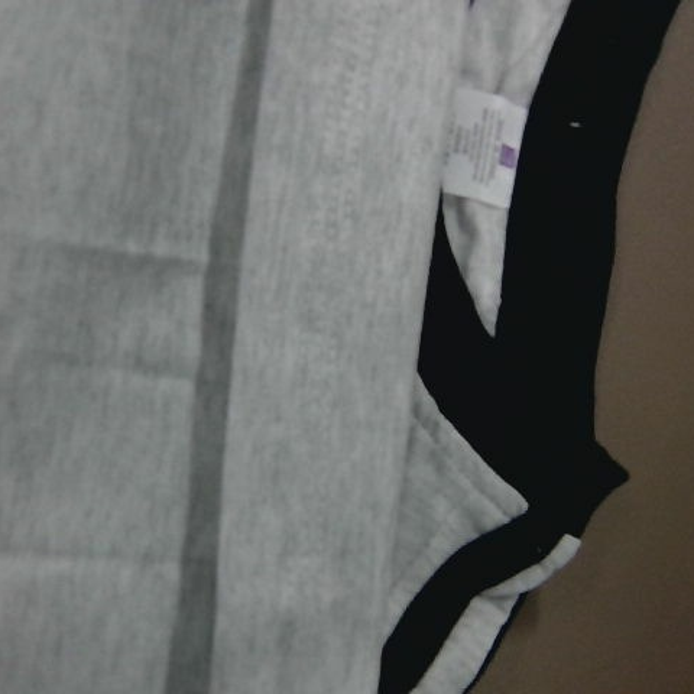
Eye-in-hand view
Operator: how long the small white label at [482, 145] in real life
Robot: 2.5 centimetres
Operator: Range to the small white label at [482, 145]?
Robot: 15.7 centimetres
